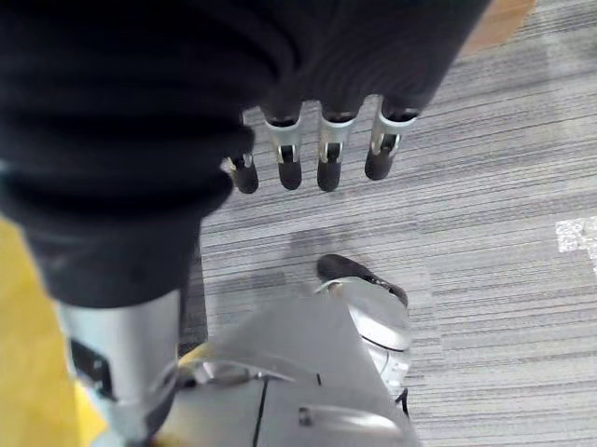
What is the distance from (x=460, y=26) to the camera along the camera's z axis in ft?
0.252

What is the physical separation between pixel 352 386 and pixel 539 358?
23.87 inches

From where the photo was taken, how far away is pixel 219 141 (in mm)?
62

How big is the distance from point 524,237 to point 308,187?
1.360ft

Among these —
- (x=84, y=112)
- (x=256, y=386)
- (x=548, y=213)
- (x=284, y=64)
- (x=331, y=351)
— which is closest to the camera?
(x=84, y=112)

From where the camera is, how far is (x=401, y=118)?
0.138 m

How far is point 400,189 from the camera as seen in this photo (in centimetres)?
59.3

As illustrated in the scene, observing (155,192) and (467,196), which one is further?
(467,196)

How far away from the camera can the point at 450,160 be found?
0.576m

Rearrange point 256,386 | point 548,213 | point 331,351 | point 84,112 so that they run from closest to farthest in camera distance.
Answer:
1. point 84,112
2. point 256,386
3. point 331,351
4. point 548,213

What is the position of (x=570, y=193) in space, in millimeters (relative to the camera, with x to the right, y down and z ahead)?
(519, -80, 533)

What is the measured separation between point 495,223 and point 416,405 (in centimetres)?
38.0

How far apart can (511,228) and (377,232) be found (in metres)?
0.238

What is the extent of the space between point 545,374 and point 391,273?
319mm

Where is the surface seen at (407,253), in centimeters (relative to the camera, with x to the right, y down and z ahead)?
(24.4, 3.2, 58.7)

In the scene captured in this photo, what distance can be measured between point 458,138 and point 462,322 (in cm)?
35.4

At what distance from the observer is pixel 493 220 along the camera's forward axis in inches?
21.98

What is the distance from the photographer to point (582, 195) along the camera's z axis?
0.529 m

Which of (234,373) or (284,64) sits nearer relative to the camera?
(284,64)

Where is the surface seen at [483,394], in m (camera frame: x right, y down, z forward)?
(0.373, 0.293, 0.553)

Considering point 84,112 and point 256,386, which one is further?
point 256,386

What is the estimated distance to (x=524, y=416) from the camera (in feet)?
1.763

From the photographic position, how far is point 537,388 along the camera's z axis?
1.751 ft
